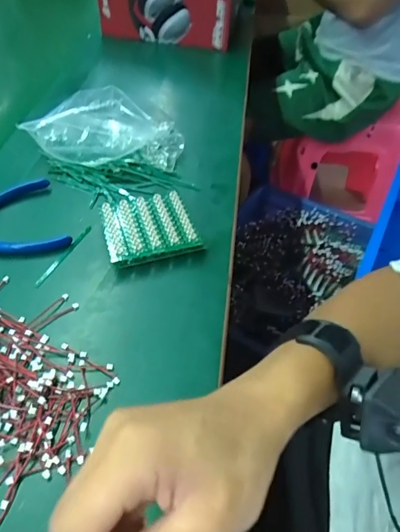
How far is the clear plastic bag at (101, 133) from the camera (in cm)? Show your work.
Edges: (17, 125), (182, 137)
Real size ≈ 19.7 cm
Size in the image = √((182 − 17)² + (137 − 125)²) = 165 px
Focal length ≈ 410 px
Depth = focal length × real size / size in the image = 410 × 19.7 / 165 = 49.0 cm
